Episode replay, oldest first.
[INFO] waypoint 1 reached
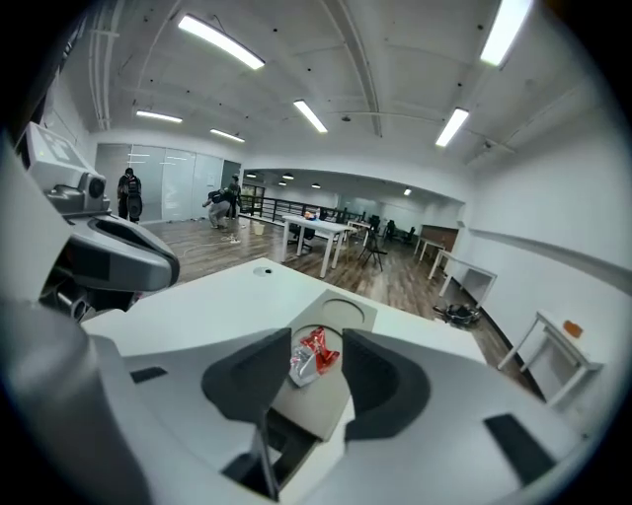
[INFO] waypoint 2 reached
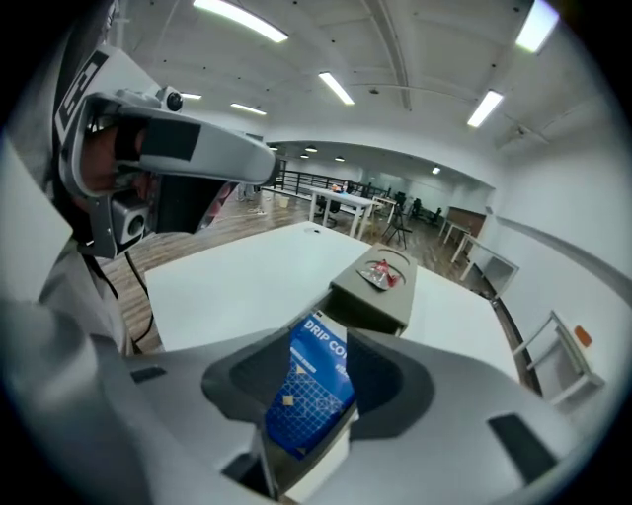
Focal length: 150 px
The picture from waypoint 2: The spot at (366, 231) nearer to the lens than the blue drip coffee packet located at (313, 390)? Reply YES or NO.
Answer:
NO
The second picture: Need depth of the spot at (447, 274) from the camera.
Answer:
7.2 feet
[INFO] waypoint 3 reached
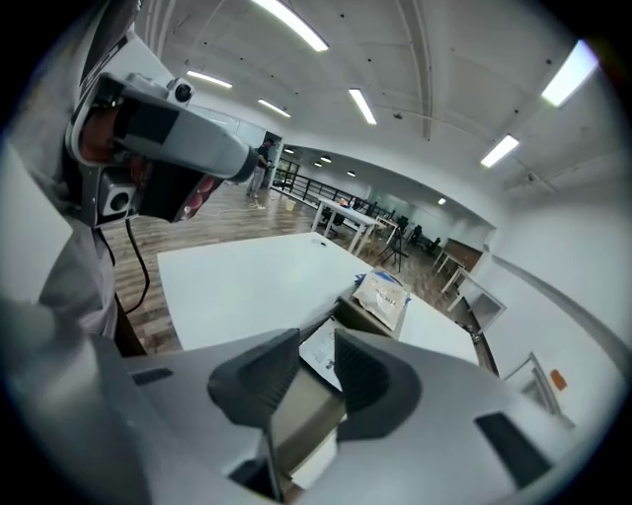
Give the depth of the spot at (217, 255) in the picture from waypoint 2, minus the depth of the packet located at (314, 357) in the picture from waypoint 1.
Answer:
0.6 feet
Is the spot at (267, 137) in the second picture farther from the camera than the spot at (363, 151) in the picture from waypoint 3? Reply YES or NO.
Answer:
YES
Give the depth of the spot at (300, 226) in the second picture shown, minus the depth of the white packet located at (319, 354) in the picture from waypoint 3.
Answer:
1.3 feet
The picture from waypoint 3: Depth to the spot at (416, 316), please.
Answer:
1.3 feet
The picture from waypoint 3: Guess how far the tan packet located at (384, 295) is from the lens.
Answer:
0.8 feet
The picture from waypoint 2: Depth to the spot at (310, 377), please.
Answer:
0.4 feet
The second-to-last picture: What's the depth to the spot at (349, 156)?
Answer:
15.5 feet
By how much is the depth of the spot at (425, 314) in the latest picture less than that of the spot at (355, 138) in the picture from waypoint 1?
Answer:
10.6 feet
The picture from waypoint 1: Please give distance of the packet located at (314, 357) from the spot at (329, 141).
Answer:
17.4 feet
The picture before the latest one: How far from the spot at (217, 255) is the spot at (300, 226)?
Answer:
1.1 feet
